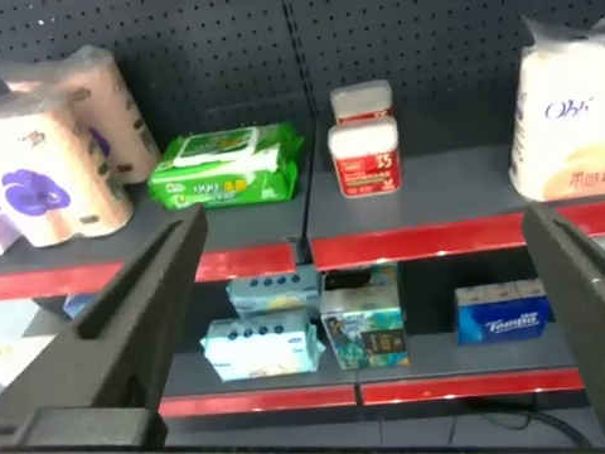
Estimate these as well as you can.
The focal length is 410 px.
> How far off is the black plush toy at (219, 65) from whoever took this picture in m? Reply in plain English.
I don't see a black plush toy.
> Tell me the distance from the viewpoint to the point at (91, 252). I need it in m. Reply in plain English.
It's roughly 0.605 metres from the lens.
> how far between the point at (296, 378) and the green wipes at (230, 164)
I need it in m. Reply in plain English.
Best guess: 0.475 metres.
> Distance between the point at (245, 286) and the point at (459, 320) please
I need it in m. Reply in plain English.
Straight line: 0.445 metres.
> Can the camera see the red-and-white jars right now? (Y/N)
Y
